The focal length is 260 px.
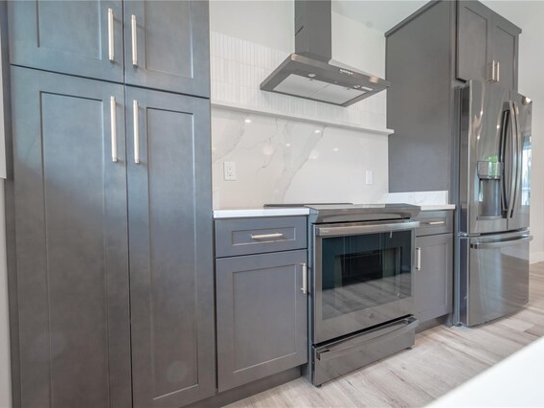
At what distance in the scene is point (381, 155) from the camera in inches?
97.1

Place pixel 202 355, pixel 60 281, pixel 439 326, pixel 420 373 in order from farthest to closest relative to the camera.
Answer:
pixel 439 326
pixel 420 373
pixel 202 355
pixel 60 281

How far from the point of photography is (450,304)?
6.52 ft

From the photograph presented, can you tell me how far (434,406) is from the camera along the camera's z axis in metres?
0.25

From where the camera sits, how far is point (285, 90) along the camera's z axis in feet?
6.46

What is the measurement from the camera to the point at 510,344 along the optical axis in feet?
5.66

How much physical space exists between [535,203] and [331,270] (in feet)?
15.1

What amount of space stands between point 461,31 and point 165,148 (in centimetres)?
237

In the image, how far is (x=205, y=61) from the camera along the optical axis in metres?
1.21

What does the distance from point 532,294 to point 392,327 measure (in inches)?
90.3

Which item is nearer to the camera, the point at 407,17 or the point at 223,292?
the point at 223,292

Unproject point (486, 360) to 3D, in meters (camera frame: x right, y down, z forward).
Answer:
(1.36, 0.99, 1.56)

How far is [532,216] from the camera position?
12.5ft

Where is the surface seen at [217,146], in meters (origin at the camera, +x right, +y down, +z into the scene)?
(-0.37, -0.41, 1.83)

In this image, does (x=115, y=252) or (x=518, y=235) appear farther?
(x=518, y=235)

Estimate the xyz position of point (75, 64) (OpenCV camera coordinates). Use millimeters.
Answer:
(-733, -522, 1007)

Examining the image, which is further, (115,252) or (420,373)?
(420,373)

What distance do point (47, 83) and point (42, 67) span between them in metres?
0.06

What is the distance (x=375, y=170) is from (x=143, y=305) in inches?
85.7

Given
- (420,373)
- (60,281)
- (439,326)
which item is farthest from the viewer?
(439,326)

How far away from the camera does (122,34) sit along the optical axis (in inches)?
42.0

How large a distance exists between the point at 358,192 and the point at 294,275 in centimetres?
133

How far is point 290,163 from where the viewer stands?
207cm
